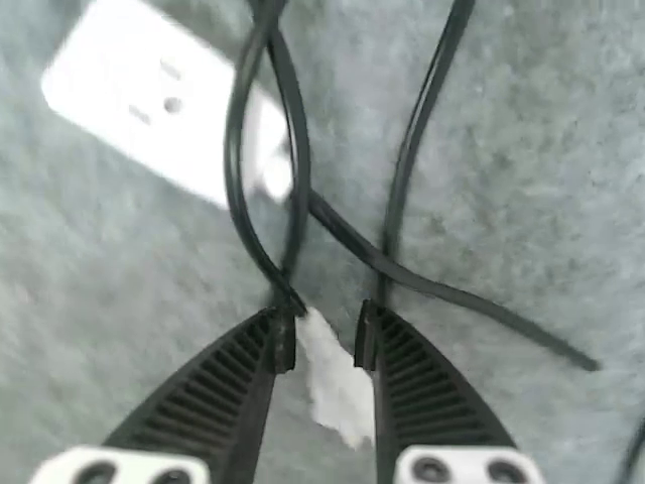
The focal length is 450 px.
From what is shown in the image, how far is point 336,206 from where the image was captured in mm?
134

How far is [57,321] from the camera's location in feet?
0.412

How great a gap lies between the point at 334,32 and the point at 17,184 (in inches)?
3.58

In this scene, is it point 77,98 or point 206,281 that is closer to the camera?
point 77,98

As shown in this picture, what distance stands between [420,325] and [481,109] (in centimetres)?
7.0

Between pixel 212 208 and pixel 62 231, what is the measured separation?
39mm

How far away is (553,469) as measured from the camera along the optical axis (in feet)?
0.588

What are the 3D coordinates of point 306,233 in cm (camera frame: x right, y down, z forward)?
(-0.8, -0.3, 13.5)

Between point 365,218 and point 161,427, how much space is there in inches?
3.13

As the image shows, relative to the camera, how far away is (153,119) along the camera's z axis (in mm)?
101

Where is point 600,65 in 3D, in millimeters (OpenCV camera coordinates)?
(83, -55, 141)

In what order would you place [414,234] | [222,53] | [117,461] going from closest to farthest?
[117,461] < [222,53] < [414,234]

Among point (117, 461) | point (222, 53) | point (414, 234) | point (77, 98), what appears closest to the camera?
point (117, 461)

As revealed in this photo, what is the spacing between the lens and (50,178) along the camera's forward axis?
117 mm

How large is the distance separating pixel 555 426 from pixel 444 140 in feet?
0.389

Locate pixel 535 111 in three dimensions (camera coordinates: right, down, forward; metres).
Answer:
(0.063, -0.040, 0.140)

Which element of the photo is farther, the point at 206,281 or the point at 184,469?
the point at 206,281

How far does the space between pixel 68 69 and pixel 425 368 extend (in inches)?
3.93

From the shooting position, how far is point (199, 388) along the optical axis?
9.2 cm

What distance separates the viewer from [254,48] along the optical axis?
0.102m

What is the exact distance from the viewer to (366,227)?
13.8cm

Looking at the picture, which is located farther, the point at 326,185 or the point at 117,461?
the point at 326,185

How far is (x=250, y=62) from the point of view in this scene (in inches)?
4.02
